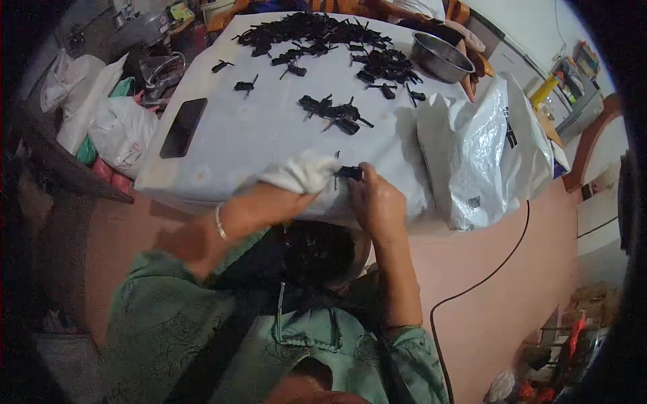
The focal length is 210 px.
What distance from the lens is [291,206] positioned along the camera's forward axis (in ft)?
0.842

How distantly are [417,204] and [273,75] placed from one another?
1.459ft

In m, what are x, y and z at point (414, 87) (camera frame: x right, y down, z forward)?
(0.267, -0.308, 0.457)

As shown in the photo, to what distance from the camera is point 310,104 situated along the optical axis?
1.328ft

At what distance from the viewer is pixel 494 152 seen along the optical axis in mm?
272

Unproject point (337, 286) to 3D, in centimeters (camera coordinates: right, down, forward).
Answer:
(5.2, 21.8, 49.1)

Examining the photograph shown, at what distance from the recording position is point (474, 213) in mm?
308

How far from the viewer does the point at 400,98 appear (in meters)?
0.443

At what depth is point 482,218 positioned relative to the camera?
313 millimetres

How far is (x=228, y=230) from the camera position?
0.240 meters

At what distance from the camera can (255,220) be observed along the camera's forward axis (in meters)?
0.245

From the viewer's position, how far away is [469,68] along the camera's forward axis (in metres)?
0.525

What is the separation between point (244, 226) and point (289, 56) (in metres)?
0.483

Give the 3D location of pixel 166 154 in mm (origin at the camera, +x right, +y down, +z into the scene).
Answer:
(-320, -99, 347)
